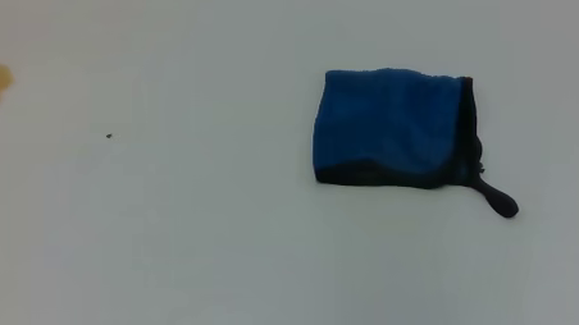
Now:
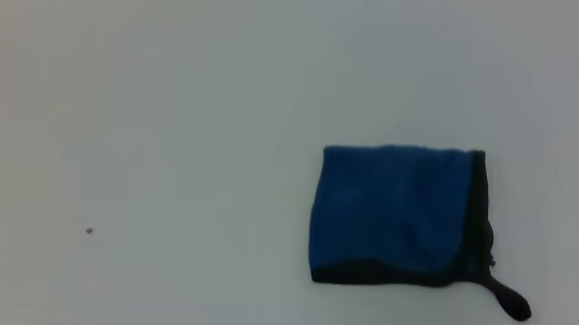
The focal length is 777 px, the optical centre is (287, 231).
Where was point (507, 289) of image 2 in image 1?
[496, 191]
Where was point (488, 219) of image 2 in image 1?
[477, 135]
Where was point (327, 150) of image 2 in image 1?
[328, 74]
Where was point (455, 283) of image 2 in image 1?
[447, 186]
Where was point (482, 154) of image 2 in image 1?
[469, 79]
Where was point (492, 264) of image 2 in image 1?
[481, 171]
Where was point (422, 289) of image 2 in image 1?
[416, 191]
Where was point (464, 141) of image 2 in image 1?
[454, 74]
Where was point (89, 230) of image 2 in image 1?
[107, 135]
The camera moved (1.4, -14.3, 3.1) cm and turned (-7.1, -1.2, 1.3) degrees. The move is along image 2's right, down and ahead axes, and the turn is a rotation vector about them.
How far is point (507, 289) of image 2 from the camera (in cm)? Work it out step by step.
In image 1: (496, 191)
Lens distortion: small
Without the rotation = (496, 191) rotated by (7.1, 1.2, -1.3) degrees = (515, 88)
Parallax in y = 88 - 289 = -201 px
Pixels from centre = 88 - 231 = -143 px
Depth = (focal length · move down - pixels from centre · move ahead) / parallax = (777 · (-14.3) - (-143) · 3.1) / (-201) = (-11111.1 - (-443.3)) / (-201) = -10667.8 / (-201) = 53.1 cm
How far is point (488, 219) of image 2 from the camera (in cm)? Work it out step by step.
In image 1: (477, 135)
Lens distortion: small
Without the rotation = (477, 135) rotated by (7.1, 1.2, -1.3) degrees = (496, 30)
Parallax in y = 30 - 219 = -189 px
Pixels from centre = 30 - 231 = -201 px
Depth = (focal length · move down - pixels from centre · move ahead) / parallax = (777 · (-14.3) - (-201) · 3.1) / (-189) = (-11111.1 - (-623.1)) / (-189) = -10488 / (-189) = 55.5 cm
